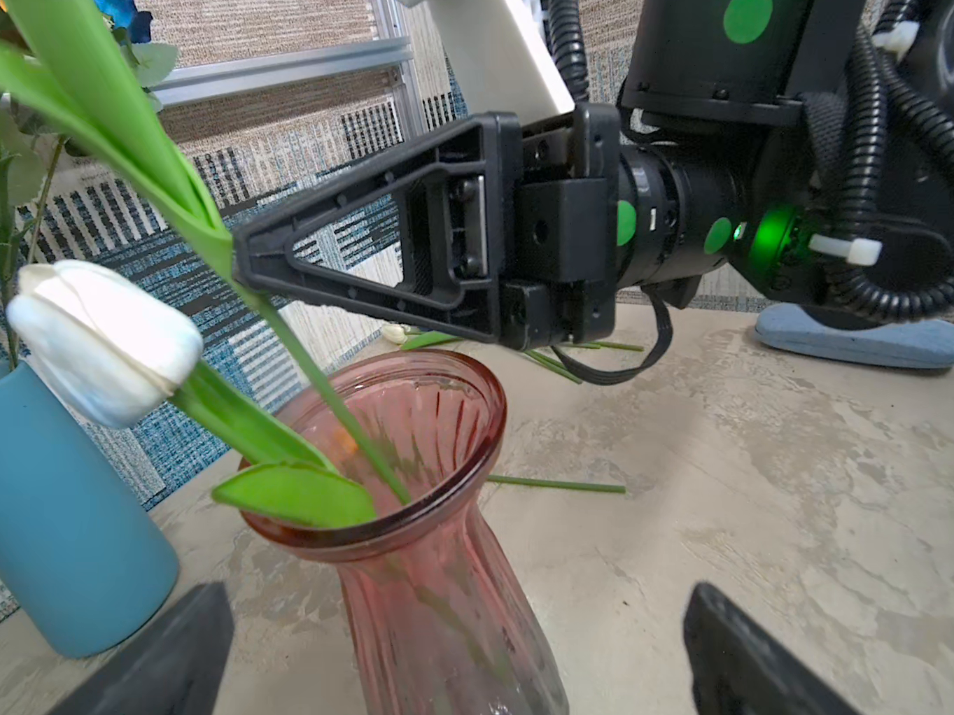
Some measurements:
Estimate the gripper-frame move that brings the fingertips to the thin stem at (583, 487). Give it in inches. 4.6 to the right, 7.9 down, 9.8 forward
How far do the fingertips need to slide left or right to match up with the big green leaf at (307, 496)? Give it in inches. 1.5 to the left
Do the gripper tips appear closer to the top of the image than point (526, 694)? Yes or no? Yes
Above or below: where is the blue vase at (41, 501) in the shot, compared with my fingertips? Above
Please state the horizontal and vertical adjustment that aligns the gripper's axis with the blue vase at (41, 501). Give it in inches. 11.2 to the left, 6.1 down
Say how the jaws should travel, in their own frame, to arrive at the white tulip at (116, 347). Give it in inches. 3.1 to the left, 1.4 up, 1.6 forward
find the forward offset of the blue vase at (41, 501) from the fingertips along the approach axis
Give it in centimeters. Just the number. 19.1
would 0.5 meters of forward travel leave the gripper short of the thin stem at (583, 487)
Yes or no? No
